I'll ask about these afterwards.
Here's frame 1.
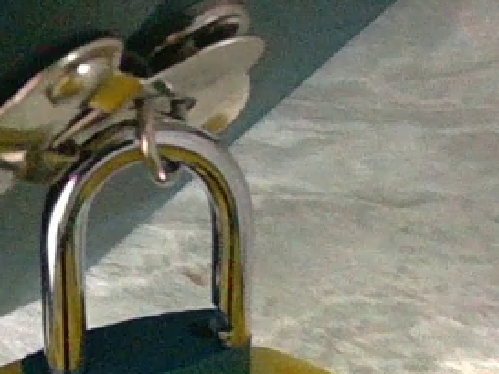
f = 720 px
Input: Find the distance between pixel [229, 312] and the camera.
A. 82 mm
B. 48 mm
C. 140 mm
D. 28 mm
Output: A. 82 mm
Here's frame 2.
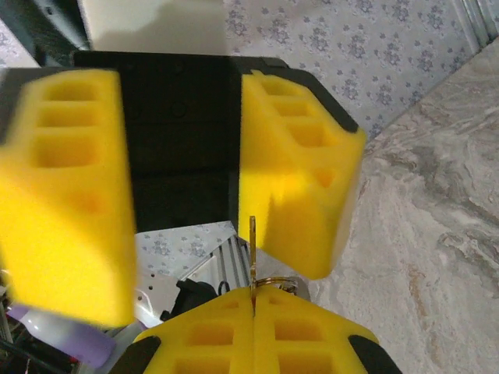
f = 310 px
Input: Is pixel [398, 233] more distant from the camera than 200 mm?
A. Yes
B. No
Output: A. Yes
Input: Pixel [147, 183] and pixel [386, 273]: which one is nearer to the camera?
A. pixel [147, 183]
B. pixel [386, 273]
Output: A. pixel [147, 183]
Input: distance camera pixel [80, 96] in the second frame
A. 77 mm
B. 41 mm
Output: A. 77 mm
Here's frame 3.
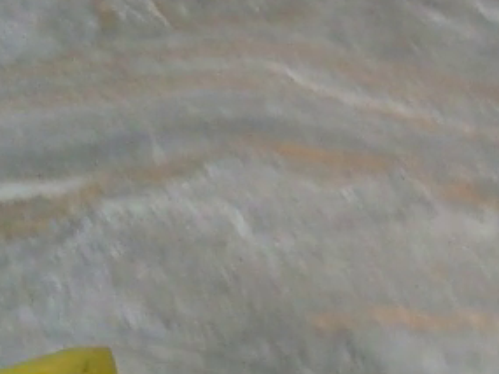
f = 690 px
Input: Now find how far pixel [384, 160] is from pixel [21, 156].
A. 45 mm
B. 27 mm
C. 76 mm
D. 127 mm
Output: D. 127 mm
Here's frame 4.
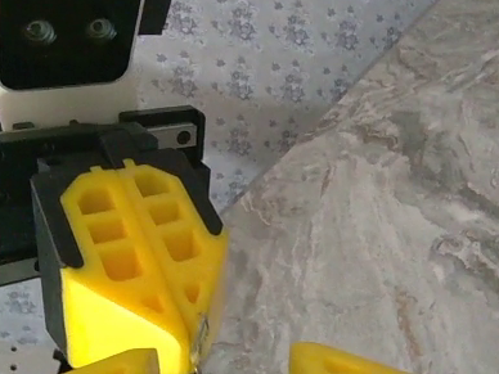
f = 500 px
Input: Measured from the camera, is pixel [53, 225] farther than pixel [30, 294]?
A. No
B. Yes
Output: A. No
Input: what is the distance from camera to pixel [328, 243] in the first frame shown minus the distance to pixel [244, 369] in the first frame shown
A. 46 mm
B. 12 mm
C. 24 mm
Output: A. 46 mm
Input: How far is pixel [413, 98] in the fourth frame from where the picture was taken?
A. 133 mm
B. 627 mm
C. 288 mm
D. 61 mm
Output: B. 627 mm
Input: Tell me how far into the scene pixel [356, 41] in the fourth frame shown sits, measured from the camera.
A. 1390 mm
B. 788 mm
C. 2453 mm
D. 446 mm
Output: B. 788 mm
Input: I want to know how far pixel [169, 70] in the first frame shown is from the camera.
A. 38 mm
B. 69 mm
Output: B. 69 mm
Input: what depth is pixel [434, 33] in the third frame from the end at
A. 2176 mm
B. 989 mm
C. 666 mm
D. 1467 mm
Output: C. 666 mm
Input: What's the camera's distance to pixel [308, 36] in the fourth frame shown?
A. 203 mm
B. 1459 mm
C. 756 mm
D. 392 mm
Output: C. 756 mm
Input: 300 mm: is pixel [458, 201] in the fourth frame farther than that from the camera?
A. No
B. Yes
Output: B. Yes
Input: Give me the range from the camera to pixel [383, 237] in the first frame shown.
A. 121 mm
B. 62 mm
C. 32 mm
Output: A. 121 mm
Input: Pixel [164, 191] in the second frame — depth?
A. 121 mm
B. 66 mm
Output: A. 121 mm
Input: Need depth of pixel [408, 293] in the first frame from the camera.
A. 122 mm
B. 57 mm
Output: A. 122 mm
